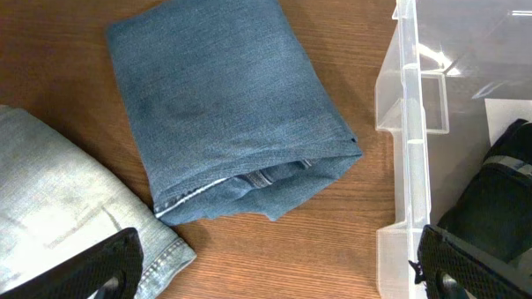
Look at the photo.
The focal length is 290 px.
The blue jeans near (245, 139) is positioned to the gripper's left.
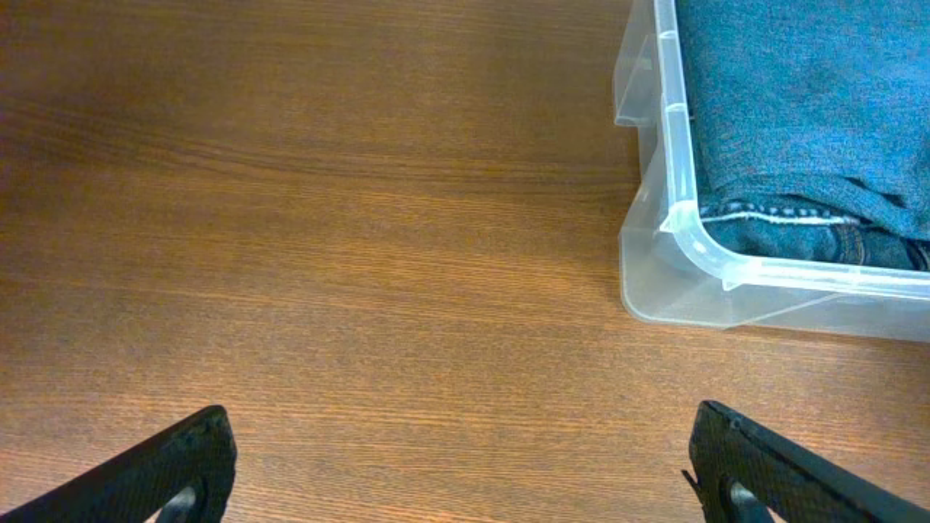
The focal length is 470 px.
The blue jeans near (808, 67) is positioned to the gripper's right.
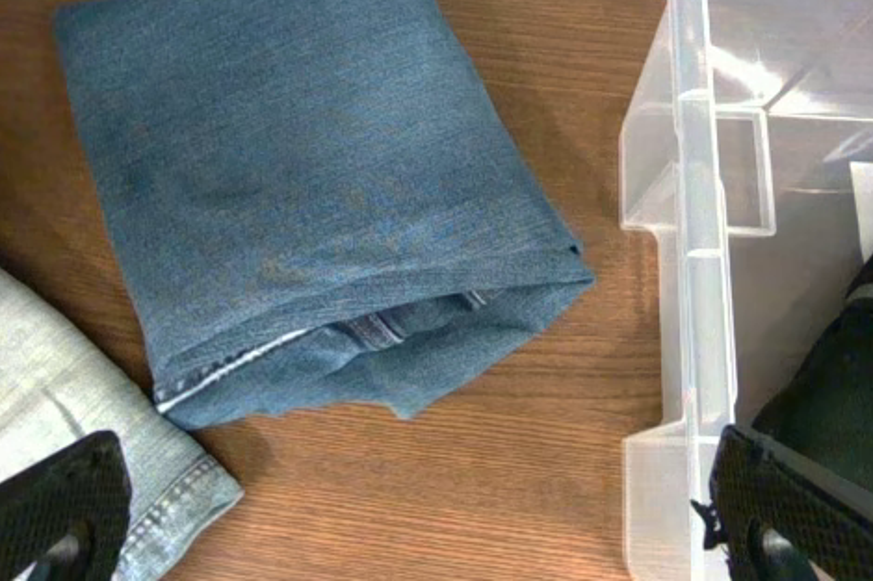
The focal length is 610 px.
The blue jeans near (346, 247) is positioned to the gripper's left.
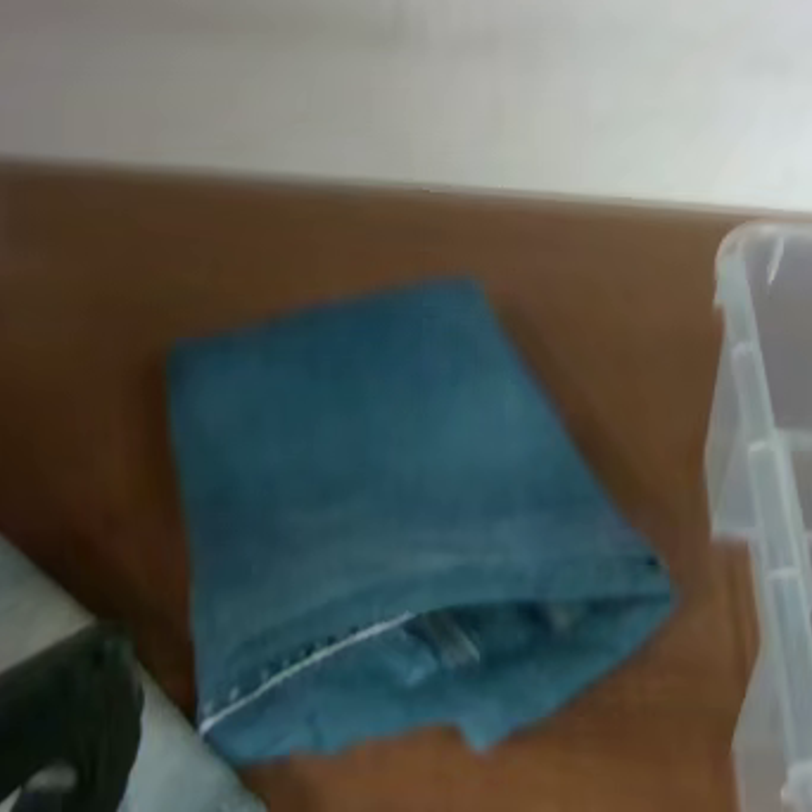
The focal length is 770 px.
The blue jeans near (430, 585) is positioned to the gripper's left.
